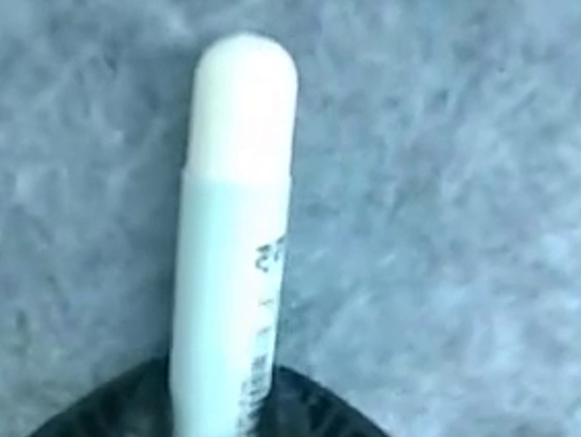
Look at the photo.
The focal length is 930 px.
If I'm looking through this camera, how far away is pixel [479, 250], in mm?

Seen from the camera, pixel [479, 250] lies at a depth of 112 mm.

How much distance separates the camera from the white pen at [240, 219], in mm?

The white pen at [240, 219] has a depth from the camera of 101 mm.

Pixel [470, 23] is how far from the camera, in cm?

The distance from the camera to pixel [470, 23] is 10.3 cm.

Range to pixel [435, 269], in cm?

Pixel [435, 269] appears at a camera distance of 11.3 cm.

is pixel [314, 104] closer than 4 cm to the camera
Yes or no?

no

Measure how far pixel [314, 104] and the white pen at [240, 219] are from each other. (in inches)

The distance separating pixel [314, 104] and the white pen at [240, 219] is roughly 0.6 in.

